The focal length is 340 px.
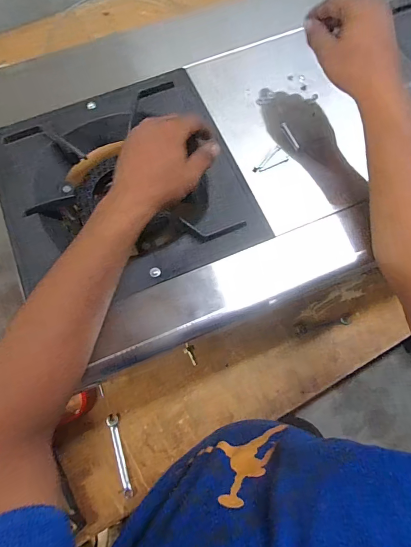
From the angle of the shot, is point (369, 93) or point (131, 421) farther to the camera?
point (131, 421)

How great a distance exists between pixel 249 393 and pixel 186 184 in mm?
440

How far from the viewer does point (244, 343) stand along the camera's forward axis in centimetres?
66.2

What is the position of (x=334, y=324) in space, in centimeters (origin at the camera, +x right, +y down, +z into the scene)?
(25.7, 10.1, 67.2)

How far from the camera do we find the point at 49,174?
45.7 centimetres

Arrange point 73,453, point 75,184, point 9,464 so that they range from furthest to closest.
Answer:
1. point 73,453
2. point 75,184
3. point 9,464

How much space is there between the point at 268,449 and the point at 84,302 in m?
0.243

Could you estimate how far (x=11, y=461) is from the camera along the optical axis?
0.264 m

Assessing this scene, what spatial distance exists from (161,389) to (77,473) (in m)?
0.194

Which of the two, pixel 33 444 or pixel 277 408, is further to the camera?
pixel 277 408

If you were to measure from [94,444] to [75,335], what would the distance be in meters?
0.393

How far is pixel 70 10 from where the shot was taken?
977 mm

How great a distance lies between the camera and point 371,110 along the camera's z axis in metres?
0.363

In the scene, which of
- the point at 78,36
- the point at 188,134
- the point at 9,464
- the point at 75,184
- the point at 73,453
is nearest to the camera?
the point at 9,464

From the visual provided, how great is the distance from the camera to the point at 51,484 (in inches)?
10.88

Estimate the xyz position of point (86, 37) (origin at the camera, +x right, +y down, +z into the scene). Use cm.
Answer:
(-33.3, -66.1, 94.4)

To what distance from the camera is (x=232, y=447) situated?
374 millimetres

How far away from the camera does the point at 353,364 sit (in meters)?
0.650

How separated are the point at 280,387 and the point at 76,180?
0.499 meters

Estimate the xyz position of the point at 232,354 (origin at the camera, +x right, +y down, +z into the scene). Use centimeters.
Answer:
(5.2, 15.7, 65.7)

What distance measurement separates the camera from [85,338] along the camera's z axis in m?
0.327

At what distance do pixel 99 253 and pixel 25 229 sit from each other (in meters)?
0.165

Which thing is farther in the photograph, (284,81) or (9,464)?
(284,81)
